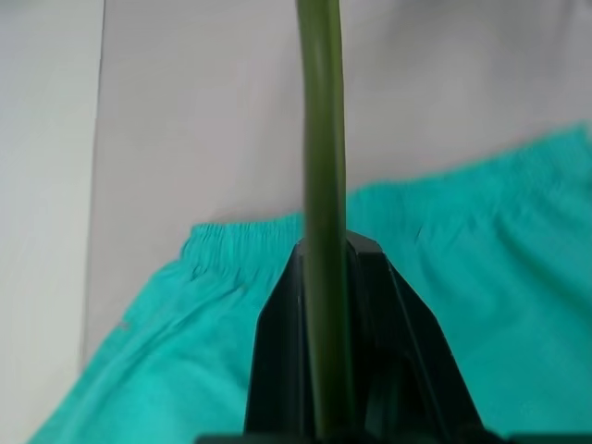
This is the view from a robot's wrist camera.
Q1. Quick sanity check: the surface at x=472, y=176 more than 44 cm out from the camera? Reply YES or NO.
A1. NO.

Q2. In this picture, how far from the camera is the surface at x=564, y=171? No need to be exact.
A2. ~17 cm.

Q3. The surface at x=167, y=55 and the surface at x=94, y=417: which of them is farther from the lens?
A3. The surface at x=167, y=55.

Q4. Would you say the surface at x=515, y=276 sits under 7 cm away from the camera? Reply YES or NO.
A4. NO.

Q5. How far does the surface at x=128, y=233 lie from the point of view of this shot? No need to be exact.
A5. ~26 cm.

